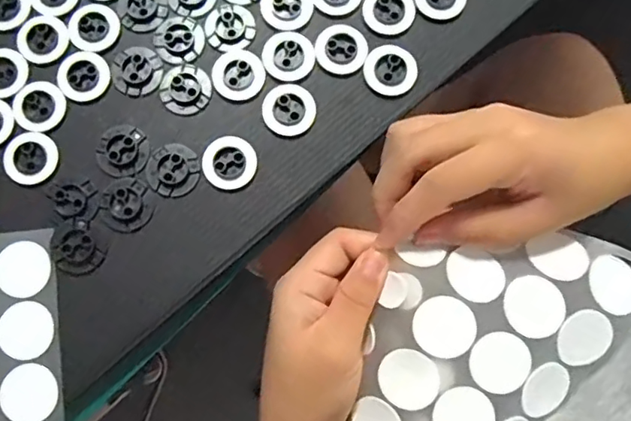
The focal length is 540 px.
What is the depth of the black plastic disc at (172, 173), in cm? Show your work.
Edge pixels: (144, 170), (200, 170)
True span: about 2.9 cm
Apparent span = 200 - 144 = 56 px
Distance from the camera = focal length * true span / apparent span = 540 * 2.9 / 56 = 28.0 cm
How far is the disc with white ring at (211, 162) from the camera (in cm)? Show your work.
Edge pixels: (201, 163), (257, 163)
True span: about 3.0 cm
Apparent span = 257 - 201 = 56 px
Distance from the camera = focal length * true span / apparent span = 540 * 3.0 / 56 = 28.9 cm
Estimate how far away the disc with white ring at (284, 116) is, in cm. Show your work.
Edge pixels: (261, 110), (316, 110)
True span: about 2.9 cm
Apparent span = 316 - 261 = 55 px
Distance from the camera = focal length * true span / apparent span = 540 * 2.9 / 55 = 28.5 cm
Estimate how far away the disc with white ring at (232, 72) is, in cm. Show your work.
Edge pixels: (210, 75), (265, 75)
True span: about 3.0 cm
Apparent span = 265 - 210 = 55 px
Distance from the camera = focal length * true span / apparent span = 540 * 3.0 / 55 = 29.5 cm
